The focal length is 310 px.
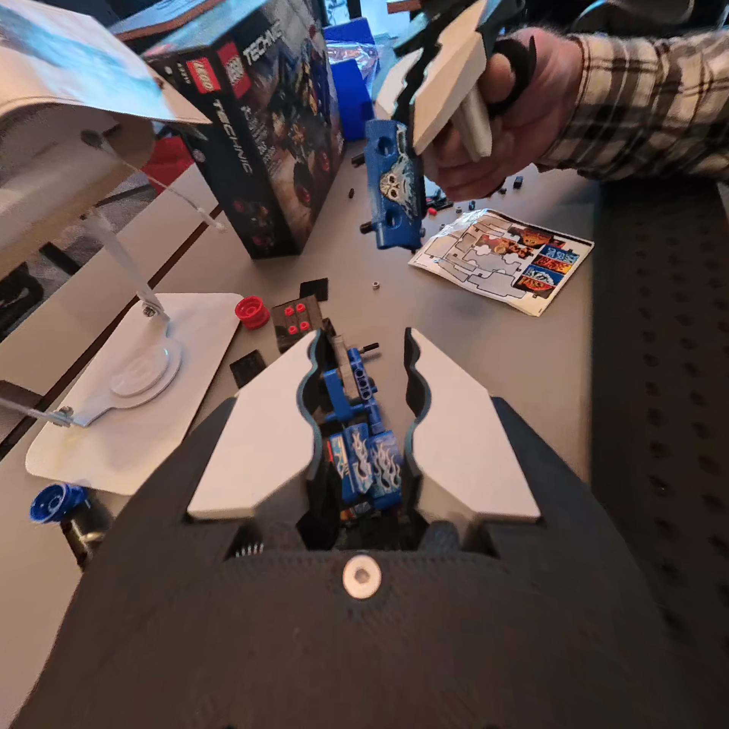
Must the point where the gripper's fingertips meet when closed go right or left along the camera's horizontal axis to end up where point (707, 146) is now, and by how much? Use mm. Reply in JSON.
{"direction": "right", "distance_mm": 294}

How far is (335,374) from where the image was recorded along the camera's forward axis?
181 millimetres

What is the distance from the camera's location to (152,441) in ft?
0.909

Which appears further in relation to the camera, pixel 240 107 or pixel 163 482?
pixel 240 107

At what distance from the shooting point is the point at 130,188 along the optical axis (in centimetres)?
245.4

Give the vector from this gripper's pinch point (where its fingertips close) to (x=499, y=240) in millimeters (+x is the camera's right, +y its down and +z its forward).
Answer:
(143, -115, 172)

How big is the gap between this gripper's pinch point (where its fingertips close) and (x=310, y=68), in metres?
0.412

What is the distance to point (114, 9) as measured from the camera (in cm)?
235.9

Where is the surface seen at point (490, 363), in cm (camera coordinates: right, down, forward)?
(10.6, -0.1, 25.7)

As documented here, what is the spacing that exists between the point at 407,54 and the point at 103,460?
0.401m

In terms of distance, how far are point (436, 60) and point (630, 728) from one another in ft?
0.763

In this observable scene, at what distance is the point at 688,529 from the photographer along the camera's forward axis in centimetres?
16.2

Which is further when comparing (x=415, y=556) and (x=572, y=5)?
(x=572, y=5)

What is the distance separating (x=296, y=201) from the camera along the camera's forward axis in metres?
0.363

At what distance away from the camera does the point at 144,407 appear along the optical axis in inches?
11.78

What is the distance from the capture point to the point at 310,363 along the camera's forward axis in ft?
0.354

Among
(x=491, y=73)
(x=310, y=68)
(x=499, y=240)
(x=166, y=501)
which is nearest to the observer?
(x=166, y=501)

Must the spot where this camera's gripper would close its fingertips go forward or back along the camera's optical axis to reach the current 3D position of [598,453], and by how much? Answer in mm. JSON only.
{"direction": "forward", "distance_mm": 47}

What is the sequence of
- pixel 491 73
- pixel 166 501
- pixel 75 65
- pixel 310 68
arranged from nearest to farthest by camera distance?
pixel 166 501 < pixel 491 73 < pixel 75 65 < pixel 310 68

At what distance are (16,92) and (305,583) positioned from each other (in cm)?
26.8

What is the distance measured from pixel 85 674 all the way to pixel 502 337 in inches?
11.19

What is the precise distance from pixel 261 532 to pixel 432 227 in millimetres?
375

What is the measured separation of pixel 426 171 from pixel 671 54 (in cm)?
22.6

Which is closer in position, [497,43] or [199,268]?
[497,43]

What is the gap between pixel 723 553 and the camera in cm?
15.5

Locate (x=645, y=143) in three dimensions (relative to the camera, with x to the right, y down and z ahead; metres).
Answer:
(0.240, -0.189, 0.262)

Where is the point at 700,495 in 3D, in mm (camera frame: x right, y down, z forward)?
(185, 72, 169)
